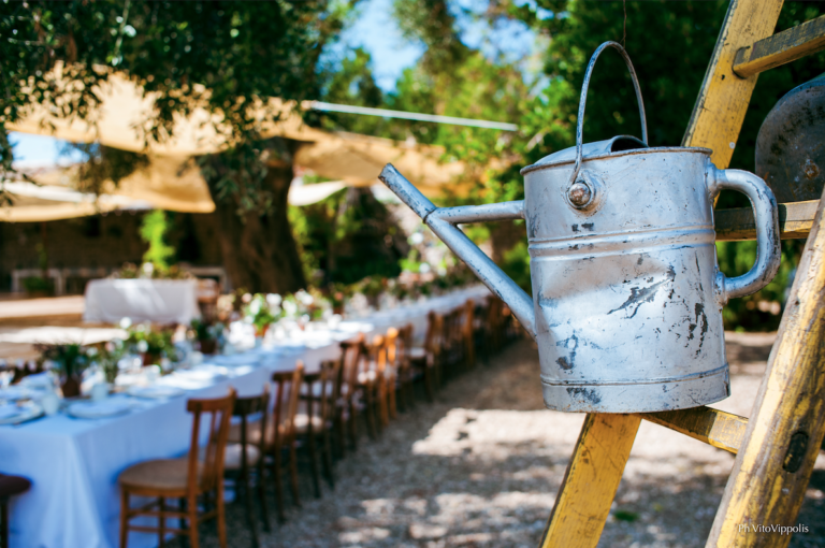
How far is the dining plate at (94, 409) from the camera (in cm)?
306.8
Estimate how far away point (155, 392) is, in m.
3.480
